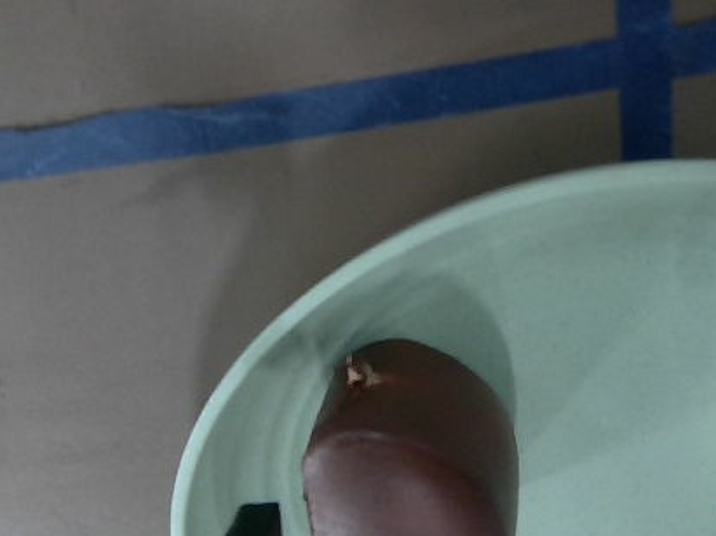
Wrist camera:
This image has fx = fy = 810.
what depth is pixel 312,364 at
approx. 0.174 m
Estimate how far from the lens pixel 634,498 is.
approx. 0.199 m
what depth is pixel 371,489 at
approx. 0.152 m
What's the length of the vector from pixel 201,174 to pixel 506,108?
approx. 0.060 m
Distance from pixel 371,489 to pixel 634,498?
approx. 0.084 m
